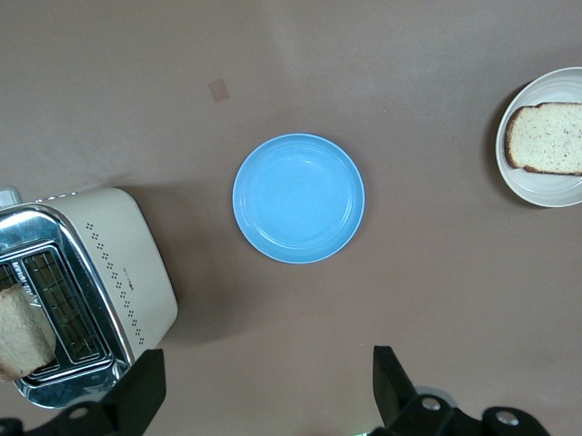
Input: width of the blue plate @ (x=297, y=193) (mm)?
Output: approximately 199 mm
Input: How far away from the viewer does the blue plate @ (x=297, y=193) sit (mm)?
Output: approximately 543 mm
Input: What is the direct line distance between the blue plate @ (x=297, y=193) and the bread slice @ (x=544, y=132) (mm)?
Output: approximately 373 mm
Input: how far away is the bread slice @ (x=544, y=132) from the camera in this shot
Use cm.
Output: approximately 51.2 cm
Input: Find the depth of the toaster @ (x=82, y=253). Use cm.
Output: approximately 39.2 cm
